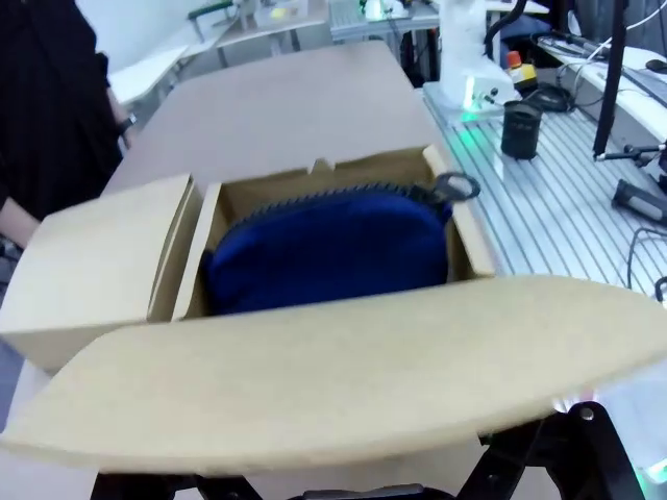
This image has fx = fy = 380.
Q1. Quick sanity check: point 78,454 more than 3 cm out from the camera?
(A) No
(B) Yes
A1. (B)

Q2. how about point 410,140, is it farther than 40 cm from the camera
(A) No
(B) Yes
A2. (B)

Q3. Can you see whether the pouch @ 327,250 or point 626,207 is farther from the camera?
(A) point 626,207
(B) the pouch @ 327,250
A3. (A)

Q4. Find the depth of point 51,228.
(A) 37.7 cm
(B) 78.4 cm
A4. (A)

Q5. Camera-to-point 493,182 range?
(A) 65.4 cm
(B) 34.6 cm
(C) 18.3 cm
A5. (A)

Q6. In this picture, how far from the camera is point 451,230?
(A) 277.6 cm
(B) 30.1 cm
(C) 132.4 cm
(D) 63.2 cm
A6. (B)

Q7. Depth of point 36,148 from the viewer?
(A) 25.8 cm
(B) 53.9 cm
(C) 234.5 cm
(D) 112.4 cm
A7. (B)

